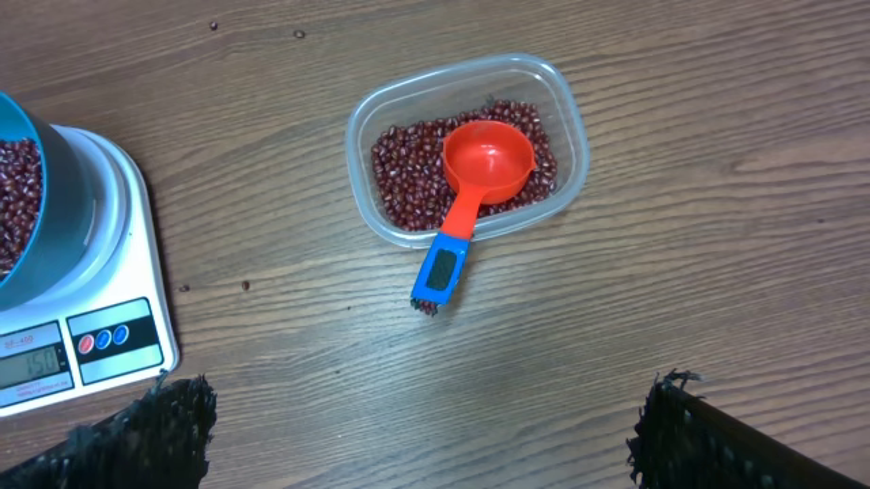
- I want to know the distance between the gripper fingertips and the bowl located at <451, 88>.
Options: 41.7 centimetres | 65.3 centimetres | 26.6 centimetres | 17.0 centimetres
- 26.6 centimetres
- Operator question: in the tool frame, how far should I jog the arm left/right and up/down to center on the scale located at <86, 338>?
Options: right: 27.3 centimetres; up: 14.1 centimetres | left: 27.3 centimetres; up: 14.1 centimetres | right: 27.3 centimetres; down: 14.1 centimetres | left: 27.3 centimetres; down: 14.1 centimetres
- left: 27.3 centimetres; down: 14.1 centimetres
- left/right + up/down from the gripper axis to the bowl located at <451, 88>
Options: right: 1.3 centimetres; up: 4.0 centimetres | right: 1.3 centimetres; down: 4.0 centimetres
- right: 1.3 centimetres; up: 4.0 centimetres
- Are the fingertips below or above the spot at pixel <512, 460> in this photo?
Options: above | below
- above
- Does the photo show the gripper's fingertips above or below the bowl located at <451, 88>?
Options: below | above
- below
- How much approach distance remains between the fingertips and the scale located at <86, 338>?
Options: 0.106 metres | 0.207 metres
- 0.207 metres
